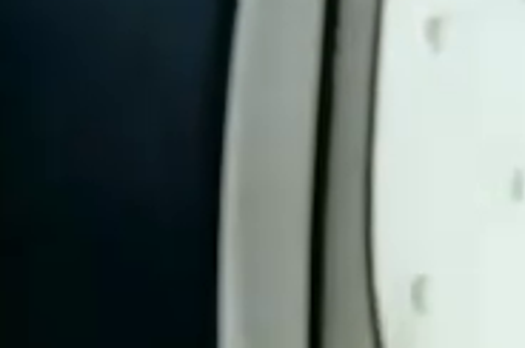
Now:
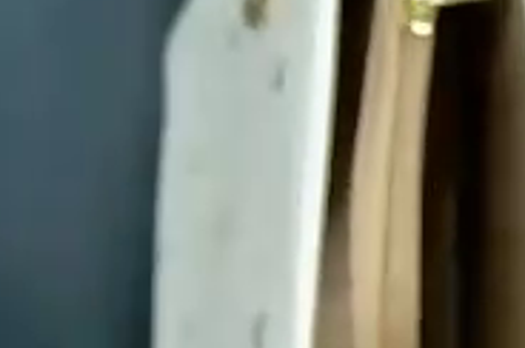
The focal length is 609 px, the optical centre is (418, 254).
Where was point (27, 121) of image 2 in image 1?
out of view
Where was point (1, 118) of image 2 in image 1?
out of view
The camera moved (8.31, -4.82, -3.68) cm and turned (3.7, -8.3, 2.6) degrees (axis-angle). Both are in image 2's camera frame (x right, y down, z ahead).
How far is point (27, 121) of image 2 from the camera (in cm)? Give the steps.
In image 1: out of view, so can't triangulate
Estimated depth ~ 17.6 cm
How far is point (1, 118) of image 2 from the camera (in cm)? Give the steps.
In image 1: out of view, so can't triangulate
Estimated depth ~ 17.1 cm
